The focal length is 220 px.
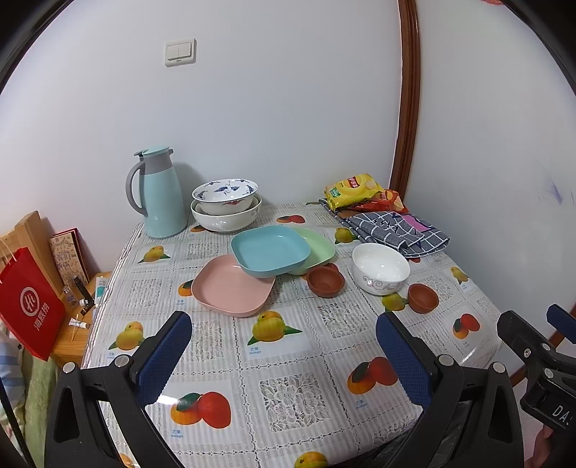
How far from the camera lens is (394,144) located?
745 millimetres

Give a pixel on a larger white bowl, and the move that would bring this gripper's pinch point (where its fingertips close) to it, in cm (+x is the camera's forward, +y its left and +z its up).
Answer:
[224,204], offset (38.1, 14.3, 14.5)

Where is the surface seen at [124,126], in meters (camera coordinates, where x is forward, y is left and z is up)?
(0.454, 0.478, 0.373)

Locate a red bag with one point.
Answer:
(28, 309)

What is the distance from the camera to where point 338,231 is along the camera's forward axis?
23.20 inches

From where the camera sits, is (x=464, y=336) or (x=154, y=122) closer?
(x=464, y=336)

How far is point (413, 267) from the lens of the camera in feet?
1.574

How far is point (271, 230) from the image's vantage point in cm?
48.5

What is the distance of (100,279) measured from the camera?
0.560 meters

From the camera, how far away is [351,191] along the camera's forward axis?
656mm

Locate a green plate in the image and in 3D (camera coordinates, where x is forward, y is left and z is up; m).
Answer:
(319, 247), at (0.516, -0.082, 0.006)

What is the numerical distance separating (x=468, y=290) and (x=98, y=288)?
1.062 metres

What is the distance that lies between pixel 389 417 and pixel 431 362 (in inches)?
9.84

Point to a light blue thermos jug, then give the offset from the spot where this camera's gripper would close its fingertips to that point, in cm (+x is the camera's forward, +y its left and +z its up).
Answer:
(160,196), offset (35.8, 31.6, 17.3)

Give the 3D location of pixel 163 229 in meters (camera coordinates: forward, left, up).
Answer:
(0.535, 0.326, 0.058)

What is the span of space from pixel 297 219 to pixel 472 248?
587 millimetres

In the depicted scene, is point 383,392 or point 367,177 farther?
point 367,177

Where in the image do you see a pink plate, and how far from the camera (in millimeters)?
(231,286), 408 millimeters

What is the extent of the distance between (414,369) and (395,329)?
25 mm

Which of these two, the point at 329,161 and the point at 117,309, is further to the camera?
the point at 329,161

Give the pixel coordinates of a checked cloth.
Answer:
(395, 232)

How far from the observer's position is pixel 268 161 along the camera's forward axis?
2.179ft

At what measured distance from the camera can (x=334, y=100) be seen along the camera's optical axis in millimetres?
600
